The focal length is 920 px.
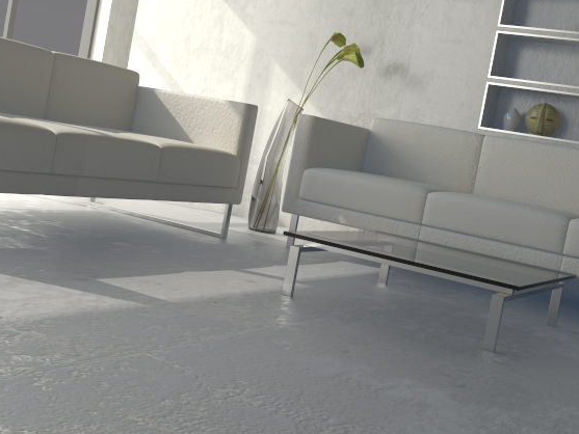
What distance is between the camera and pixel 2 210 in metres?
3.57

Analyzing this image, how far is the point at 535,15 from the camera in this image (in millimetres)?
4588

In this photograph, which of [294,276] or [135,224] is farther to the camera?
[135,224]

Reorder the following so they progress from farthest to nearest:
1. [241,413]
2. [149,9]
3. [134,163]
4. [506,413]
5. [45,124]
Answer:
1. [149,9]
2. [134,163]
3. [45,124]
4. [506,413]
5. [241,413]

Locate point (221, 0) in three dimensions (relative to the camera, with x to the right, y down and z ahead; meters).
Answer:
(-0.39, -1.24, 5.21)

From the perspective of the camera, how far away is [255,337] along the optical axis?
215 centimetres

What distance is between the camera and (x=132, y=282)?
2551 mm

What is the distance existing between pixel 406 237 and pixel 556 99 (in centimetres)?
156

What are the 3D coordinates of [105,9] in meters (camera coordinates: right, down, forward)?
(-1.32, -1.49, 6.57)

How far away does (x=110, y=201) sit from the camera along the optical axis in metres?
4.65

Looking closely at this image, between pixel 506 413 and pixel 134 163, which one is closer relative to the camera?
pixel 506 413

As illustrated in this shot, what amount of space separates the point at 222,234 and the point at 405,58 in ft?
4.69

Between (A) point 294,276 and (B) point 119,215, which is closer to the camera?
(A) point 294,276

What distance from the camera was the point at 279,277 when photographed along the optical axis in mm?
3141

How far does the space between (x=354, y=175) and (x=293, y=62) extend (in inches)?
51.2

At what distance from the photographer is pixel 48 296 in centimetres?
218

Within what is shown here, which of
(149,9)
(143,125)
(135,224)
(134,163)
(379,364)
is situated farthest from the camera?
(149,9)

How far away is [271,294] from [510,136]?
2082 mm

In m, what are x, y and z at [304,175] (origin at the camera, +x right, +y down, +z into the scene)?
(0.06, -0.18, 4.01)

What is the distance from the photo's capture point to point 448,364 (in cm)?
224

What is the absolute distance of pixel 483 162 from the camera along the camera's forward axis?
167 inches

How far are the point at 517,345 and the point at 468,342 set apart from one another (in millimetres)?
184

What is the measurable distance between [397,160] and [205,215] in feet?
3.53
